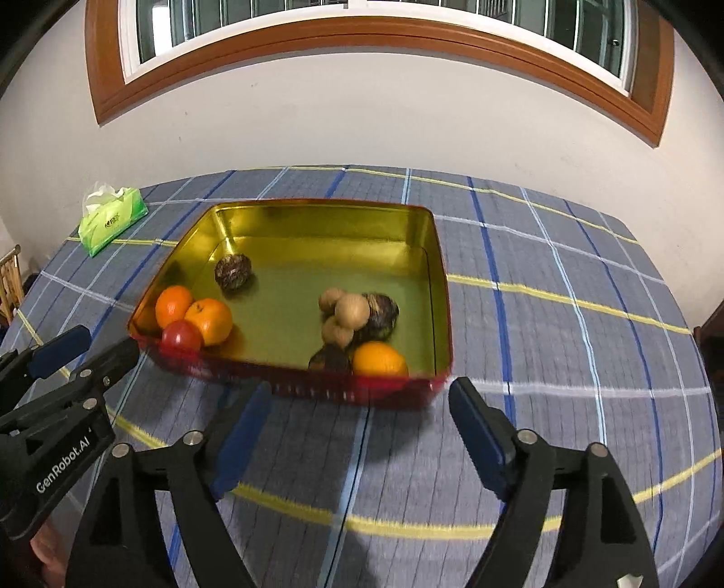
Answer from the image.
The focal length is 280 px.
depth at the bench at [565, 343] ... 212 mm
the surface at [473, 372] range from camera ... 199 mm
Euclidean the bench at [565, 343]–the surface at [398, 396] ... 181 mm
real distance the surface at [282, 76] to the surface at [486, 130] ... 430 mm
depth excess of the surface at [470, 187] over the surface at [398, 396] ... 234 mm
